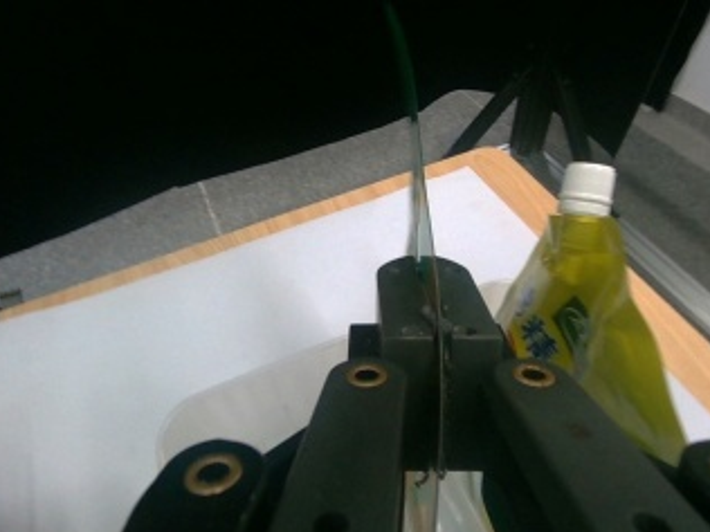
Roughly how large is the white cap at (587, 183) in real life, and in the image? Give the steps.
True size ~ 2.2 cm
Edges: (584, 215), (590, 161)
Size in the image = sqrt((590 - 584)**2 + (215 - 161)**2) = 54 px
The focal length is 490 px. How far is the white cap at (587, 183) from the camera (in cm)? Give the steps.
Distance = focal length * true size / size in the image = 490 * 2.2 / 54 = 20.0 cm
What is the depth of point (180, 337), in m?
0.401
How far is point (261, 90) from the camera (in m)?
1.114
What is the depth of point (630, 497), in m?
0.050
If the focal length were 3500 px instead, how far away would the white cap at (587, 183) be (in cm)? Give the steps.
Distance = focal length * true size / size in the image = 3500 * 2.2 / 54 = 142.6 cm
